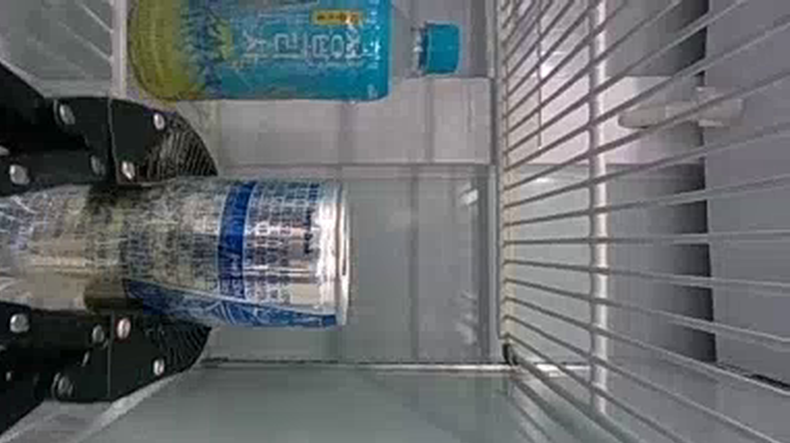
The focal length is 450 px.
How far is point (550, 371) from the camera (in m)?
0.385
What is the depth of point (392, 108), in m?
0.432
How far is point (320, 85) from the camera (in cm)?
28.6
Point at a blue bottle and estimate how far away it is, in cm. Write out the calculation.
Position in the image: (216, 48)
Edges: (129, 50), (459, 50)
Span in the image = 459 - 129 = 330 px
Real span: about 20.4 cm
Depth = focal length * real span / span in the image = 450 * 20.4 / 330 = 27.8 cm
